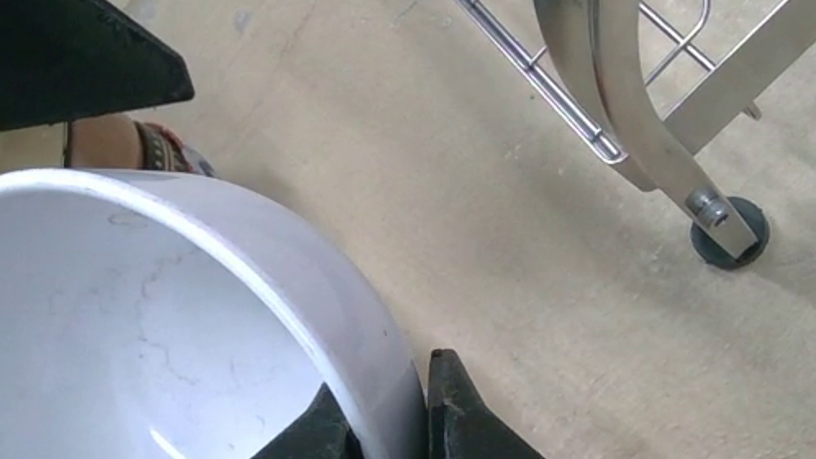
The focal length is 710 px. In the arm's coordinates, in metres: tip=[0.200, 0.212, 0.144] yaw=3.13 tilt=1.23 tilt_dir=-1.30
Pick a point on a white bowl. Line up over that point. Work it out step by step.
White bowl: at (107, 328)
Going straight down, the gripper lands at: (629, 400)
Error right in the picture: about -0.060 m
Error up in the picture: about 0.008 m
Picture right, in the arm's axes = (cos(yaw), sin(yaw)) = (cos(3.13), sin(3.13)) = (-1.000, 0.012)
Picture up, in the arm's axes = (-sin(yaw), cos(yaw)) = (-0.012, -1.000)
Move = error right * picture right + error up * picture up = -0.060 * (-1.000, 0.012) + 0.008 * (-0.012, -1.000) = (0.060, -0.009) m
Target = tip + move = (0.200, 0.212) + (0.060, -0.009) = (0.260, 0.203) m
Length of the move = sqrt(0.060^2 + (-0.009)^2) = 0.061 m
Lined up before moving (within 0.02 m)? 0.061 >= 0.02, so no
